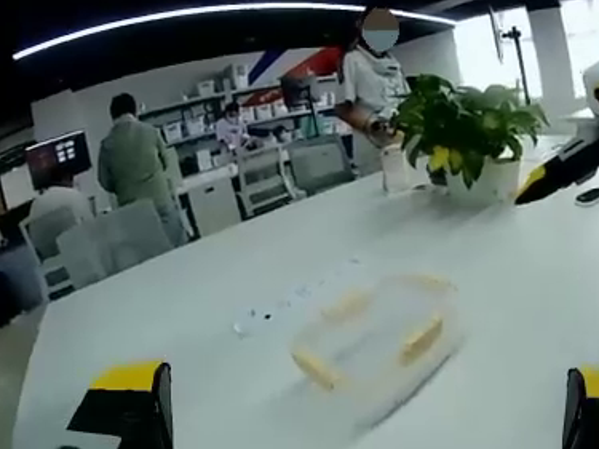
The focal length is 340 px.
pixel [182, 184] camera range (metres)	3.14
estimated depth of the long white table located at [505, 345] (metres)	0.31
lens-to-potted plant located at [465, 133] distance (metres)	0.65
